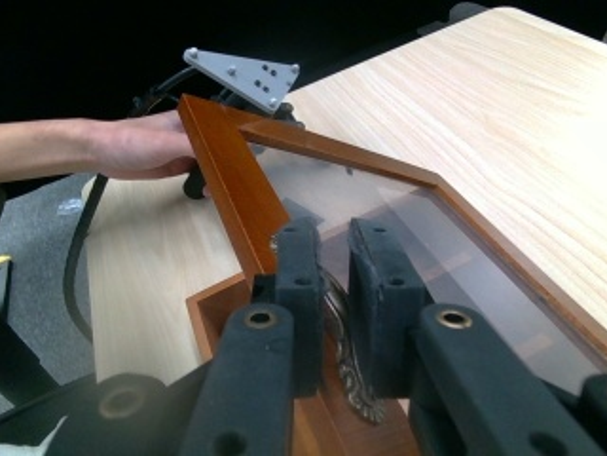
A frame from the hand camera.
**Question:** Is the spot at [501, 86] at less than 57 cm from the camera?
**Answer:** Yes

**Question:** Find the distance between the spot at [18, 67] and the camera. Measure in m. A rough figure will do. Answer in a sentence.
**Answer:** Along the camera's viewing axis, the spot at [18, 67] is 0.80 m out.

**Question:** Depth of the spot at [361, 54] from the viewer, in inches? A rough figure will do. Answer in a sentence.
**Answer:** Along the camera's viewing axis, the spot at [361, 54] is 51 in out.

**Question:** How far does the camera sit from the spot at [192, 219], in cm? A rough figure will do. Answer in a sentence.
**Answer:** From the viewpoint of this photo, the spot at [192, 219] is 41 cm away.

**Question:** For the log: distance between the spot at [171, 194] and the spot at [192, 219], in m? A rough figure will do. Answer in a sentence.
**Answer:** The spot at [192, 219] lies at a distance from the spot at [171, 194] of about 0.05 m.

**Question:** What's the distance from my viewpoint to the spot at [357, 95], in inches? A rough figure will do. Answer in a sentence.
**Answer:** From the lens, the spot at [357, 95] is about 19 in away.

